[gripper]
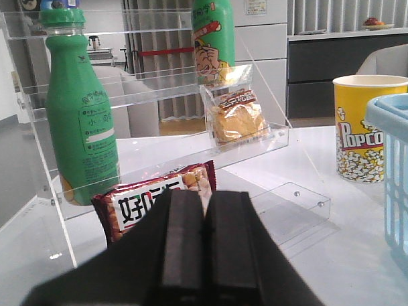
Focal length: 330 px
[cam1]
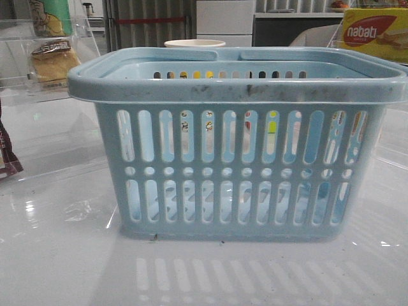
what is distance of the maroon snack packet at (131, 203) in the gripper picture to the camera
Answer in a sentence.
The camera is separated from the maroon snack packet at (131, 203) in the gripper picture by 338 millimeters.

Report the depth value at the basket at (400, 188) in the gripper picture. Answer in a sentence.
The camera depth at the basket at (400, 188) in the gripper picture is 354 millimeters.

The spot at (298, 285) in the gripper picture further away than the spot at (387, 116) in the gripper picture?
nope

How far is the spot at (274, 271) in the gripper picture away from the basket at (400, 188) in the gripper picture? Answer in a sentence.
The distance separating the spot at (274, 271) in the gripper picture and the basket at (400, 188) in the gripper picture is roughly 338 millimeters.

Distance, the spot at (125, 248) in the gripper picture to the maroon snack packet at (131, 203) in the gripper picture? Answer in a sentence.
The segment joining the spot at (125, 248) in the gripper picture and the maroon snack packet at (131, 203) in the gripper picture has a length of 265 millimeters.

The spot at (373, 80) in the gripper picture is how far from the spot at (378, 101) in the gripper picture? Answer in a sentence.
The distance from the spot at (378, 101) in the gripper picture to the spot at (373, 80) in the gripper picture is 269 millimeters.

